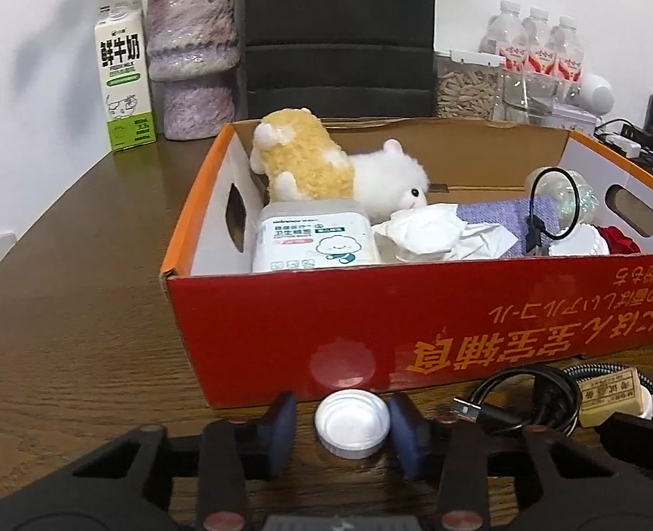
range to the white cap @ x=351, y=424:
146mm
range to the wipes pack @ x=312, y=235:
204mm
range to the red box @ x=456, y=330:
153mm
range to the wooden table @ x=49, y=353:
199mm
